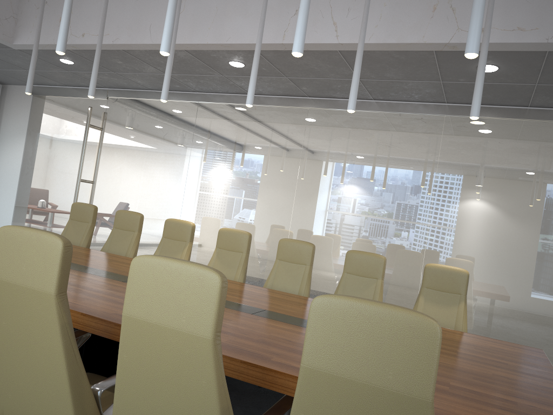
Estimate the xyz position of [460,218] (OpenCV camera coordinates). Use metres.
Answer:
(2.45, 0.15, 6.37)

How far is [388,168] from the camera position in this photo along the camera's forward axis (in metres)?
6.80

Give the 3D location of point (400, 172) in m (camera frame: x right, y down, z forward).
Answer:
(1.75, -0.49, 6.72)

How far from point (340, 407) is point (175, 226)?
15.3ft

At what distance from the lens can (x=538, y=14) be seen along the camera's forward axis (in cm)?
422

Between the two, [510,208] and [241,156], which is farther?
[241,156]

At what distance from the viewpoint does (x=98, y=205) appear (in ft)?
29.0

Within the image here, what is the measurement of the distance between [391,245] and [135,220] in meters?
3.50

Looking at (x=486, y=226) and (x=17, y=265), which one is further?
(x=486, y=226)

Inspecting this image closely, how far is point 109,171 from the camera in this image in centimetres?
878

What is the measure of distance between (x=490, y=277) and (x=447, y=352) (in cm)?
333

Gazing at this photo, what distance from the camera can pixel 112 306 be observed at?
10.1 feet

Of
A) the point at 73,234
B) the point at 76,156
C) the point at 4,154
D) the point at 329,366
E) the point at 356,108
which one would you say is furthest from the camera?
the point at 4,154

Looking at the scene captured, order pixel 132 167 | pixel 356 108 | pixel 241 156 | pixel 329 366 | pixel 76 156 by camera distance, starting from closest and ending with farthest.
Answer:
1. pixel 329 366
2. pixel 356 108
3. pixel 241 156
4. pixel 132 167
5. pixel 76 156

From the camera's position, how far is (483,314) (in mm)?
6170

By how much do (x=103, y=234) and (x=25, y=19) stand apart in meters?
3.72

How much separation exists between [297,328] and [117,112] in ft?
22.4

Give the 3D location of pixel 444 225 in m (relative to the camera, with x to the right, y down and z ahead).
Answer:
(2.26, 0.24, 6.44)

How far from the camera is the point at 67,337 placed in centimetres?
216

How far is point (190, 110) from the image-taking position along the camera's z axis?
26.9 feet

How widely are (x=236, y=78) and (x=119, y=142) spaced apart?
304 cm

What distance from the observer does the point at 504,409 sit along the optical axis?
226 cm

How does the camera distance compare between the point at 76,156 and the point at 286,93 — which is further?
the point at 76,156
